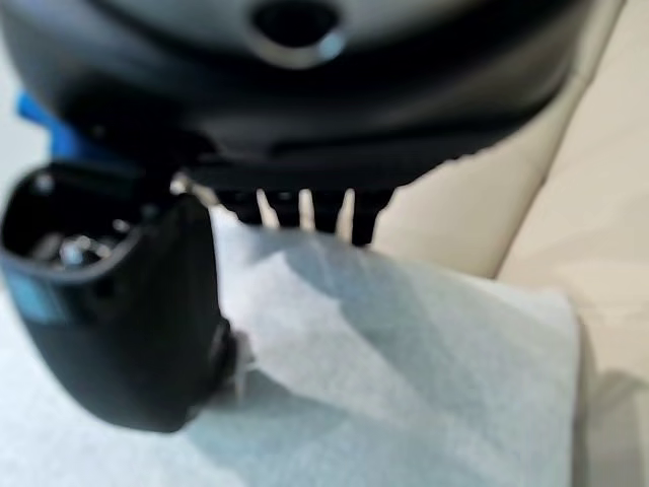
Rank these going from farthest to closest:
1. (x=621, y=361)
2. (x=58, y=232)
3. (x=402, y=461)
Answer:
1. (x=621, y=361)
2. (x=402, y=461)
3. (x=58, y=232)

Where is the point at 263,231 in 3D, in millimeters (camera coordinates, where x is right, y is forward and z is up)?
(-25, 128, 9)

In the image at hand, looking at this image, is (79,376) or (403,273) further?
(403,273)

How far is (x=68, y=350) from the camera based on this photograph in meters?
0.062

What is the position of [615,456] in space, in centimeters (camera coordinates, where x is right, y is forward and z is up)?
(15.6, 16.0, -10.8)

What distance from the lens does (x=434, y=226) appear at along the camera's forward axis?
0.346m

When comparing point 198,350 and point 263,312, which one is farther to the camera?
point 263,312

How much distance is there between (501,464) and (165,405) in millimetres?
118

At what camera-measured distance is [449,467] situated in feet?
0.370

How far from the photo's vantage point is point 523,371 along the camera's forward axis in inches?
5.22

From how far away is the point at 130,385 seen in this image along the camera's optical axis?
0.072 metres

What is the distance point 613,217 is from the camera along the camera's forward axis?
0.251 m

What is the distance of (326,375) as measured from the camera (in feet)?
0.386

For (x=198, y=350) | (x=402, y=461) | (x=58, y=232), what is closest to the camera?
(x=58, y=232)

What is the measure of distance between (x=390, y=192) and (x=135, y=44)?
0.078 metres

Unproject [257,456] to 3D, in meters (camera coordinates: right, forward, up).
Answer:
(-0.023, 0.106, -0.070)

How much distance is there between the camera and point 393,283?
13.1 cm

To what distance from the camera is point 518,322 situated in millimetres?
144

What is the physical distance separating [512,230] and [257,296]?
32.7 centimetres

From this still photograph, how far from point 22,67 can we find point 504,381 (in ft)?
0.554

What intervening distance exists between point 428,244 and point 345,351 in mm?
249

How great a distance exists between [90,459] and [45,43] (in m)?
0.133
